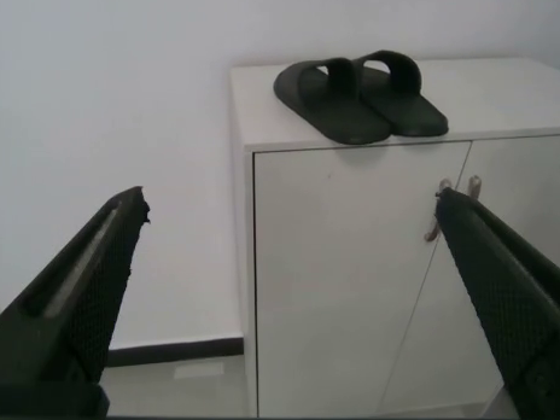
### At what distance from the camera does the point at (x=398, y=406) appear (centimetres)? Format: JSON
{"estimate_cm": 77.2}

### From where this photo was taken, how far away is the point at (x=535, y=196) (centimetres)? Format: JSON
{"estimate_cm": 47.6}

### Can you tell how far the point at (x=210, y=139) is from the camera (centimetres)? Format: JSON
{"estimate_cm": 64.0}

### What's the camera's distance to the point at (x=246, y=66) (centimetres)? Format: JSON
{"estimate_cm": 58.9}

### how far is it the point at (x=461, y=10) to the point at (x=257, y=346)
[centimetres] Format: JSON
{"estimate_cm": 58.6}

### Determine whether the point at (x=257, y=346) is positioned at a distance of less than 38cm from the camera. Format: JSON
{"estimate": false}

